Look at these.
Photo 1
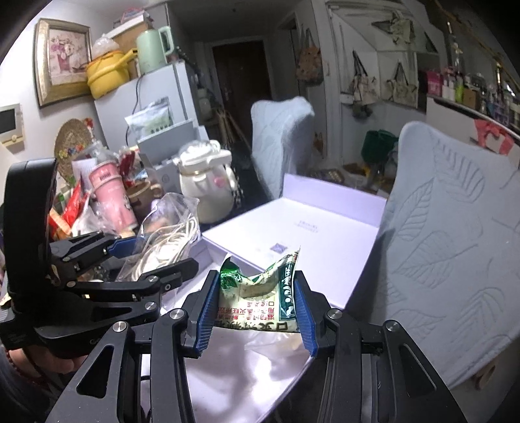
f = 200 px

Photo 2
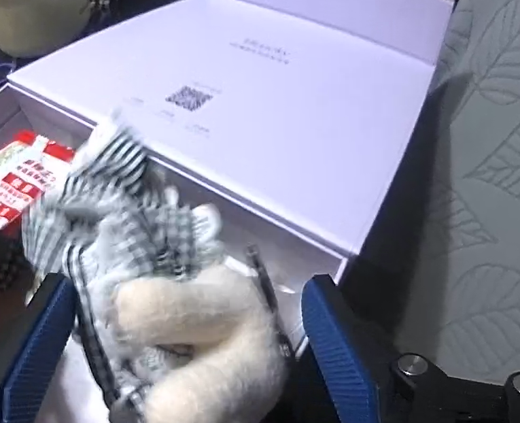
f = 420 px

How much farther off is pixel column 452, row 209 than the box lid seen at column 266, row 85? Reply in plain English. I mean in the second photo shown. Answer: My estimate is 11.8 cm.
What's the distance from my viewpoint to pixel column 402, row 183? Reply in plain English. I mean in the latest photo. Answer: Around 40.0 cm.
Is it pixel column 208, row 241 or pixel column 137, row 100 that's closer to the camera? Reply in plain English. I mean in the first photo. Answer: Should be pixel column 208, row 241.
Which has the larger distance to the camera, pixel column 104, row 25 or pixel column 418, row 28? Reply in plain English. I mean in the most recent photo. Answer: Pixel column 104, row 25, it's more distant.
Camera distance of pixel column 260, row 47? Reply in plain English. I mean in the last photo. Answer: About 27.0 cm.
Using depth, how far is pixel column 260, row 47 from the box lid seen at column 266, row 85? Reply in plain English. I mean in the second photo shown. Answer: approx 5.1 cm
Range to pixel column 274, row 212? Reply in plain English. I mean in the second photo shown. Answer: I'd estimate 16.8 cm.
